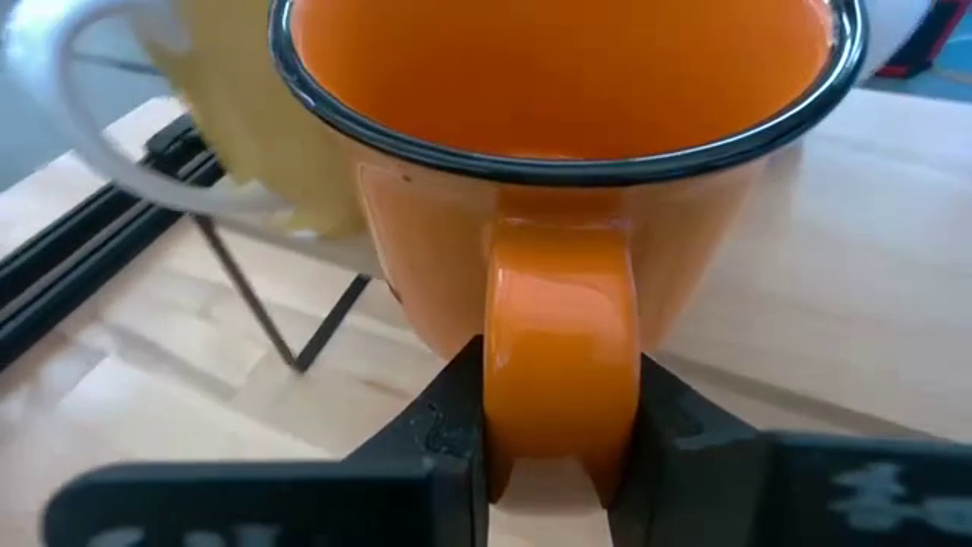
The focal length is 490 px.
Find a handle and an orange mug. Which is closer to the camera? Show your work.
Handle: pixel (562, 310), depth ≈ 7.3 cm
Orange mug: pixel (558, 126), depth ≈ 15.9 cm
Depths: 7.3 < 15.9
Answer: handle
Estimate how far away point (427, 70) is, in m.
0.142
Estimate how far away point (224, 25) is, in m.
0.128
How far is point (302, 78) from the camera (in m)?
0.084
